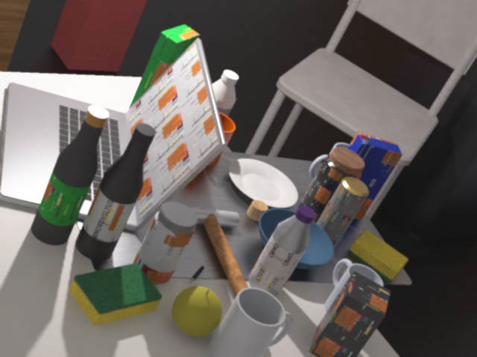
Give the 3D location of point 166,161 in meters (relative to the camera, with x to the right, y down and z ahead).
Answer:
(-0.119, -0.029, 1.522)

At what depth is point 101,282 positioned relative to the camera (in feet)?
4.33

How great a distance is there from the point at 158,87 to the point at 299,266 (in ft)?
1.40

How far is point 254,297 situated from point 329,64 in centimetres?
160.8

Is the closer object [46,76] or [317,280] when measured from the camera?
[317,280]

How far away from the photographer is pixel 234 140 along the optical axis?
10.428 ft

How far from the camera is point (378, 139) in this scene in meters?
1.74

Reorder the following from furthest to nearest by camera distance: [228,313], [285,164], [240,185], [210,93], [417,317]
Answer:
[417,317], [285,164], [240,185], [210,93], [228,313]

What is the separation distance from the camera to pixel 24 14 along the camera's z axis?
272.2cm

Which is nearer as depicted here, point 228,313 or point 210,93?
point 228,313

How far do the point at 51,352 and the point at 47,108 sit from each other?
0.57 metres

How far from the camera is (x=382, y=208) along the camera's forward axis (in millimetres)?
3229

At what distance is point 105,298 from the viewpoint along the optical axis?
4.253 ft

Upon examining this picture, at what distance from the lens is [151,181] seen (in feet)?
5.00

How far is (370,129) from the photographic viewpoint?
258.4 cm

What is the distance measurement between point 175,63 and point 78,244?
0.45 metres

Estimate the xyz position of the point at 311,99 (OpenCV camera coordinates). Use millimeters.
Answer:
(206, -223, 2582)
